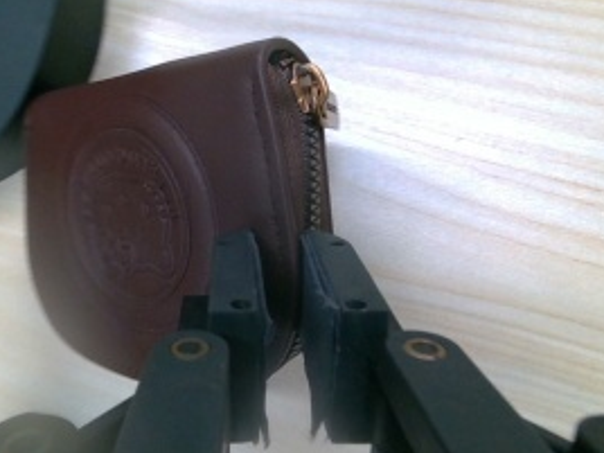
Depth check: which is nearer the camera, the round brown leather coin pouch located at (149, 228) or pixel (336, 375)? Format: JSON
Answer: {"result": "pixel (336, 375)"}
Find the depth of pixel (82, 240). In inches, please. Format: JSON
Answer: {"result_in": 5.6}
What's the distance between the round brown leather coin pouch located at (149, 228) and pixel (602, 294) in inches? Format: JSON
Answer: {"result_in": 5.7}
Estimate the true distance between pixel (82, 240) and pixel (336, 375). In inches, please. Format: JSON
Answer: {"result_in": 3.9}
